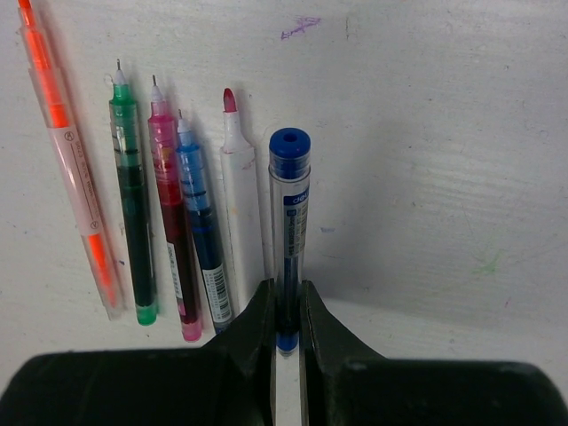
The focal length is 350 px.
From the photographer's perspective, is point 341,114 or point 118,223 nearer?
point 341,114

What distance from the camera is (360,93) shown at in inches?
4.45

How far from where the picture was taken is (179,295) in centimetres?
16.0

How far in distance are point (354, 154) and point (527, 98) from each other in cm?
5.4

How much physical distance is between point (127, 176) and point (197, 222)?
33mm

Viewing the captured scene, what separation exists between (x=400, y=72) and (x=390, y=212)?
0.048m

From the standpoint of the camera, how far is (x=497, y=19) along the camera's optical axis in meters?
0.097

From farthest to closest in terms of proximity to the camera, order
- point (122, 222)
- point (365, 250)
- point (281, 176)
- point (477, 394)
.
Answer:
point (122, 222)
point (365, 250)
point (281, 176)
point (477, 394)

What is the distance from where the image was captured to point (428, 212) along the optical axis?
0.126 m

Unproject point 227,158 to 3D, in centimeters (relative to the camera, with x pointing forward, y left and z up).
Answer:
(12.5, 2.3, 2.1)

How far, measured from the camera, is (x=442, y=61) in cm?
10.4

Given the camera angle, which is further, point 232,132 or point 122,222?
point 122,222

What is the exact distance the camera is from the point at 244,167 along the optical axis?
0.126 meters

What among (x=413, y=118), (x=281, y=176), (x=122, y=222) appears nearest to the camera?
(x=281, y=176)

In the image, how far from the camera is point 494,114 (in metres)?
0.108

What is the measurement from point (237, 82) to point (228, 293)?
0.094 metres

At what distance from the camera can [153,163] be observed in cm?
13.2

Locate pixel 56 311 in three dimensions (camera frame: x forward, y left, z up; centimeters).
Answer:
(19.9, 13.5, -5.3)

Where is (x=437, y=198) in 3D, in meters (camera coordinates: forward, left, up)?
(0.123, -0.052, 0.007)

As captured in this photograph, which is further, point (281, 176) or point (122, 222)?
point (122, 222)

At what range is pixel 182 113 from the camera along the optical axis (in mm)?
128

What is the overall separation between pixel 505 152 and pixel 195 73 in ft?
0.351

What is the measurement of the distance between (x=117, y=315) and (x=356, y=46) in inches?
6.73
